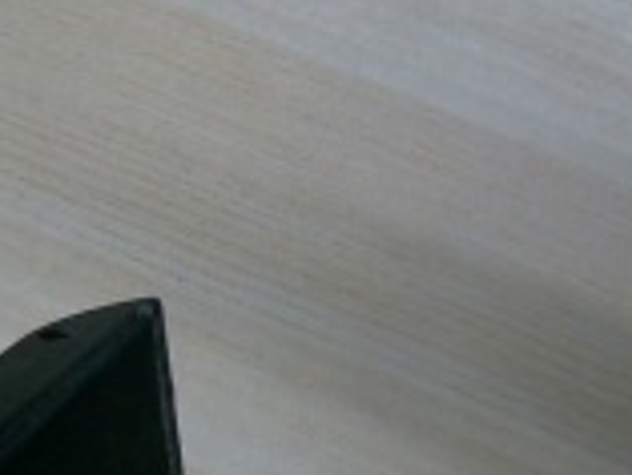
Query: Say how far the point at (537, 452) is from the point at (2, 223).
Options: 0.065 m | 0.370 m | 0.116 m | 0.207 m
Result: 0.116 m
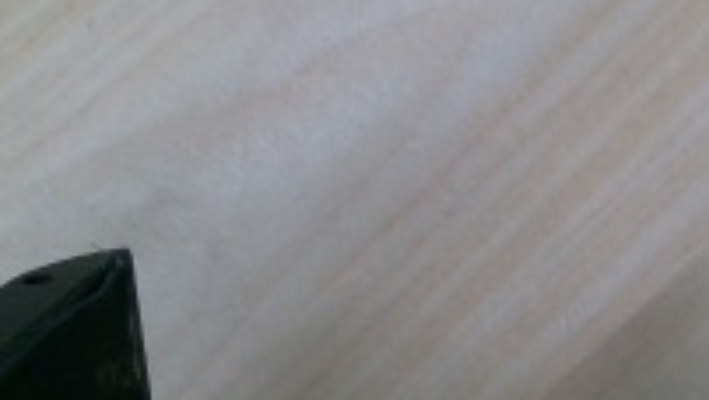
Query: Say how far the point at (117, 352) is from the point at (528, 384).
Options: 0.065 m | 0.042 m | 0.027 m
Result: 0.065 m
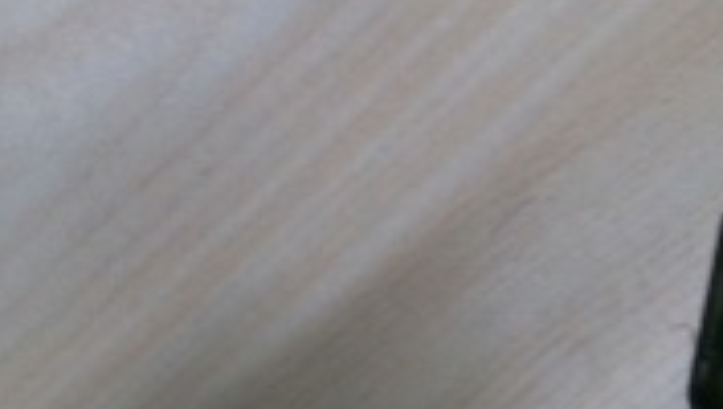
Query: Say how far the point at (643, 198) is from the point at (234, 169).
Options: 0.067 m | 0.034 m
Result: 0.067 m
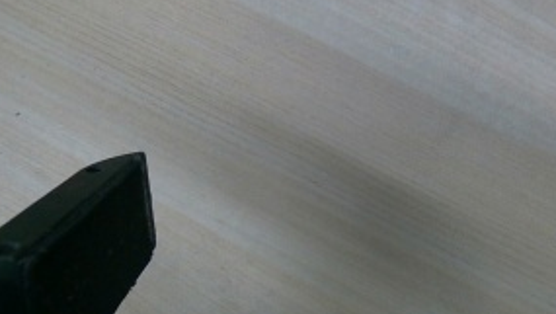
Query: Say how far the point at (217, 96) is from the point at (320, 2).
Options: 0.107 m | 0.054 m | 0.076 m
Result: 0.054 m
